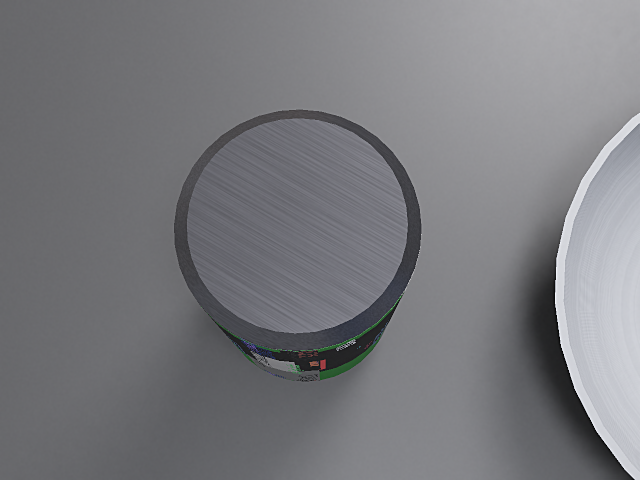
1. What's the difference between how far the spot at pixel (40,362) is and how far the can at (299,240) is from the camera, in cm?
How much farther the spot at pixel (40,362) is than the can at (299,240) from the camera: 11.5cm.
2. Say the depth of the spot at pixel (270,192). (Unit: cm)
The depth of the spot at pixel (270,192) is 24.4cm.
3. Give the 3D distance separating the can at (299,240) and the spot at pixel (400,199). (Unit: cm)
From the can at (299,240) to the spot at pixel (400,199) it is 2.9cm.
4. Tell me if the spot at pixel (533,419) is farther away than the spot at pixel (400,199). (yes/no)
yes
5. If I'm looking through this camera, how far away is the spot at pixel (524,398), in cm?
Along the camera's viewing axis, the spot at pixel (524,398) is 35.2cm out.
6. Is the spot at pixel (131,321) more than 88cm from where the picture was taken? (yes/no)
no
